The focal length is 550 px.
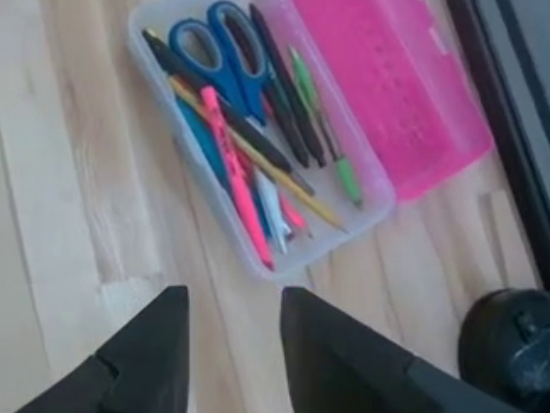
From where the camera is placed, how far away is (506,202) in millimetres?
557

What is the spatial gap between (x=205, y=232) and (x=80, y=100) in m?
0.13

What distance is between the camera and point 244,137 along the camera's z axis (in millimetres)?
400

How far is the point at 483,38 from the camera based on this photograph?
1.877ft

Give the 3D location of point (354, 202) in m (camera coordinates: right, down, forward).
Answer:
(0.061, -0.003, 0.455)

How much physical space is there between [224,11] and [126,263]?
0.21m

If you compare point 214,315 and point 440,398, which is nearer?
point 440,398

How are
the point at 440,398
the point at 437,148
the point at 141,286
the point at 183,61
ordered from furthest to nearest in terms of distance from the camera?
the point at 437,148, the point at 183,61, the point at 141,286, the point at 440,398

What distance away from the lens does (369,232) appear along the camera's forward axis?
471 millimetres

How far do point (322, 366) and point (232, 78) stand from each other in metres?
0.35

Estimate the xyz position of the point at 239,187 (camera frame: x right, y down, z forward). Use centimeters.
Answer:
(-2.6, -1.4, 39.4)

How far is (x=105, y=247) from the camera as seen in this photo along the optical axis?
358 millimetres

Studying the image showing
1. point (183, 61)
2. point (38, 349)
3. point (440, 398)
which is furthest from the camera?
point (183, 61)

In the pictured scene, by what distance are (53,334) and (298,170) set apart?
0.22 metres

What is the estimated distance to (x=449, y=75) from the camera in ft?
1.71

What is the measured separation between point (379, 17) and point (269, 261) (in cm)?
26.2

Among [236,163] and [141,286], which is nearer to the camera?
[141,286]

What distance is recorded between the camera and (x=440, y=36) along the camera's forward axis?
0.57 metres

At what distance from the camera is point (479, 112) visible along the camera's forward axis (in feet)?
1.70

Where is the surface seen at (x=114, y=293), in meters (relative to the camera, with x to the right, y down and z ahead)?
(-0.107, 0.058, 0.354)

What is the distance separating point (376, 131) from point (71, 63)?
261 millimetres

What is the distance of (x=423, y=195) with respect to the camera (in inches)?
20.03
